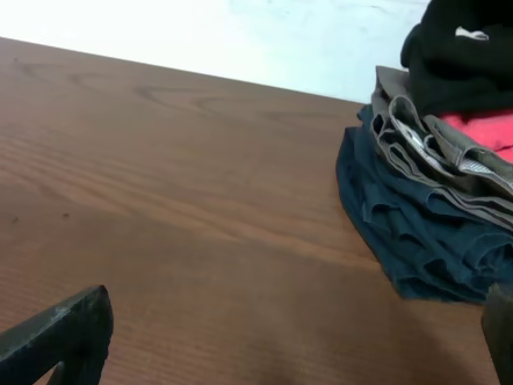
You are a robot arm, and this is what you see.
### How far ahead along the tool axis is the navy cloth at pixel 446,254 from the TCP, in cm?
16.4 centimeters.

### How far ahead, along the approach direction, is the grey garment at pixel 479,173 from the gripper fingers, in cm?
Around 17.3 centimeters forward.

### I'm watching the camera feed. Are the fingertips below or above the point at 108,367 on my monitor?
The fingertips appear above the point at 108,367 in the image.

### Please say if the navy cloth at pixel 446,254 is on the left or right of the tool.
right

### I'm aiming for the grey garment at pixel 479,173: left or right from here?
The grey garment at pixel 479,173? right.

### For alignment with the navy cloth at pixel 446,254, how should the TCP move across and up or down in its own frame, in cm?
The gripper should go 11.4 centimeters right and 10.0 centimeters down.

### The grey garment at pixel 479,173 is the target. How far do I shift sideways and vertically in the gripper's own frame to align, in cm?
Go 13.0 centimeters right and 3.7 centimeters down.

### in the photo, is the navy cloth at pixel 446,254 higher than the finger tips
Yes.

